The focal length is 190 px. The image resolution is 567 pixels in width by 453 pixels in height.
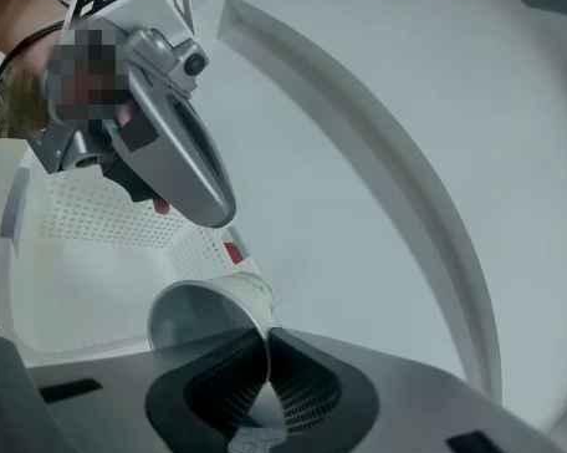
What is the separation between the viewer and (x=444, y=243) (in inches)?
24.24

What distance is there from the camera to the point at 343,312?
708 millimetres

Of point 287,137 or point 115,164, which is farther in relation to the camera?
point 287,137

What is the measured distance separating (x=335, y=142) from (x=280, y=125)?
0.705ft

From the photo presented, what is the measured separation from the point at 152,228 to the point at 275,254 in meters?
0.45

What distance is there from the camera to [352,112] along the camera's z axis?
0.62 metres

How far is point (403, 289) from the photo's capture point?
66.0cm

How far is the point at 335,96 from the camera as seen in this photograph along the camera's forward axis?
2.059 feet

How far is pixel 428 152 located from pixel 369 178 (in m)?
0.22

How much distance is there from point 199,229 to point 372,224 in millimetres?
576

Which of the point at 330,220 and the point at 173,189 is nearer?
the point at 173,189

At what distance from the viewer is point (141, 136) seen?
0.07 metres

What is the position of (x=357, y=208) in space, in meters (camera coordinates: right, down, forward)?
(0.268, -0.067, 0.660)

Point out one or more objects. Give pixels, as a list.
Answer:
- basket [87, 270]
- cup [204, 312]

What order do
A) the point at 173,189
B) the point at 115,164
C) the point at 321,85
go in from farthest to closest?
the point at 321,85, the point at 115,164, the point at 173,189

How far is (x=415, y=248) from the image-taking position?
0.64m

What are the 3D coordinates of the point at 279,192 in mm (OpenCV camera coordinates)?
(-16, -129, 700)

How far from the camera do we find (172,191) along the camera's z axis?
85 mm
